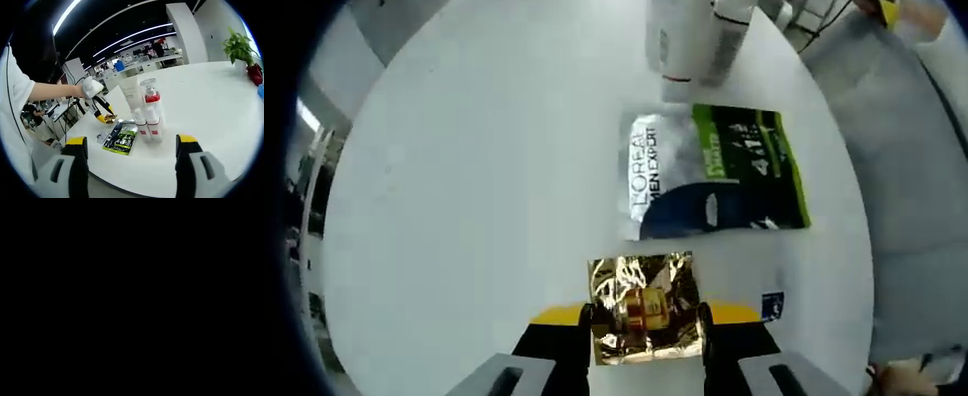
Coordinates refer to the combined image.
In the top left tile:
estimated depth of the sachet at pixel [121, 140]: 0.27 m.
distance between the gold packet at pixel [110, 118] and the sachet at pixel [121, 140]: 0.14 m.
estimated 3D distance, the white tube at pixel [131, 92] to the surface at [194, 57]: 2.75 m.
camera range to the gold packet at pixel [110, 118]: 0.38 m.
closest between the white tube at pixel [131, 92] and the surface at [95, 109]: The white tube at pixel [131, 92].
the surface at [201, 135] distance to camera: 0.17 m.
the surface at [119, 77] distance from lens: 2.79 m.
the surface at [197, 137] observed depth: 0.17 m.
